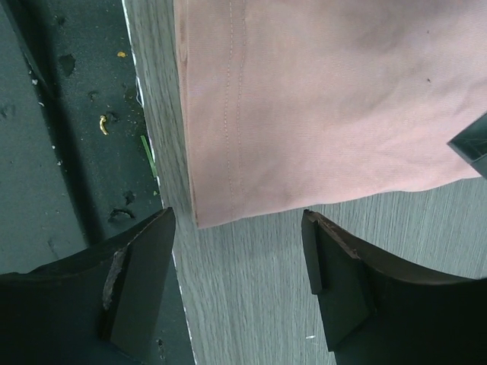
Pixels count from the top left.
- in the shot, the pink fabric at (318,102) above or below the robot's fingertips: Above.
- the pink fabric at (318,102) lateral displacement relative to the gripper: Right 4.3 centimetres.
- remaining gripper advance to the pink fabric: 5.6 centimetres.
